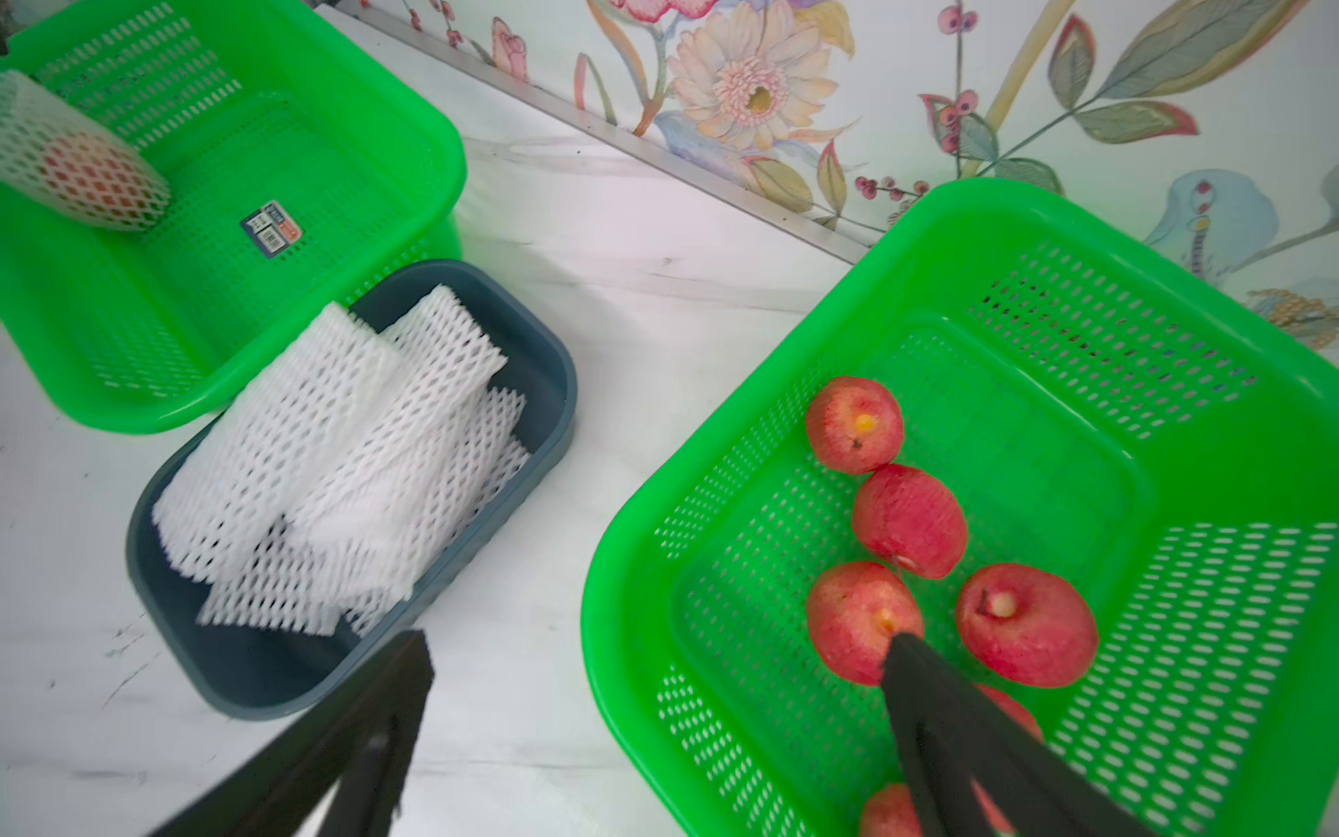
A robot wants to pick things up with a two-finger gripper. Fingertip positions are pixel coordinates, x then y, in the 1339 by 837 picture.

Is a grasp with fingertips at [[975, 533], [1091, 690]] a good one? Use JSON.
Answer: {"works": true}

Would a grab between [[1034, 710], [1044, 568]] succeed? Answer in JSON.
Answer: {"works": true}

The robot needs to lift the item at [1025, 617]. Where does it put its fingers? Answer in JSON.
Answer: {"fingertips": [[992, 545], [1029, 710]]}

